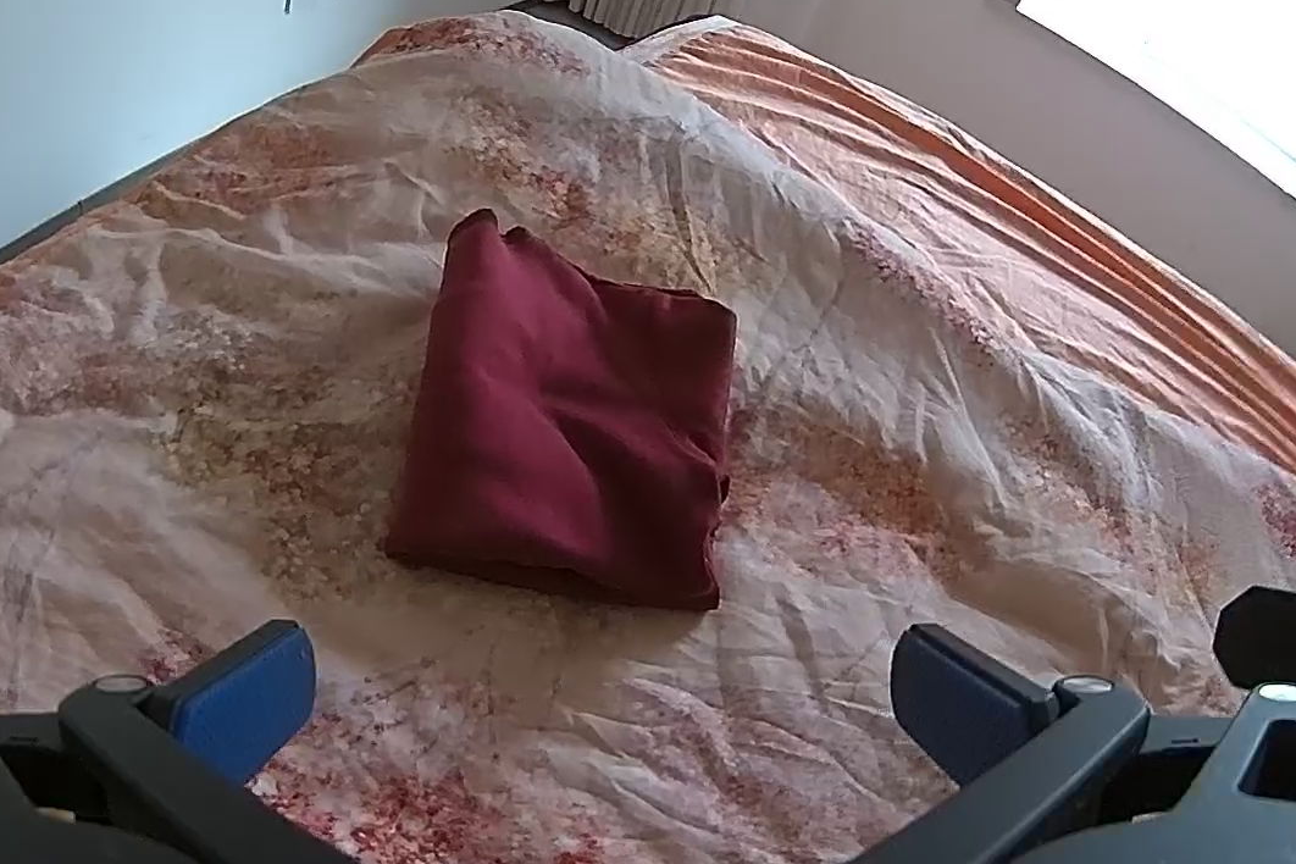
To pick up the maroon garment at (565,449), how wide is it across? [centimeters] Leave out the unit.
19.1
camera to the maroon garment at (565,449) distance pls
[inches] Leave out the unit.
21.0
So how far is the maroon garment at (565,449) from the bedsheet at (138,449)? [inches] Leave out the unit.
10.0
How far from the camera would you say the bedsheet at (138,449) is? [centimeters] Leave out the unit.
46.7
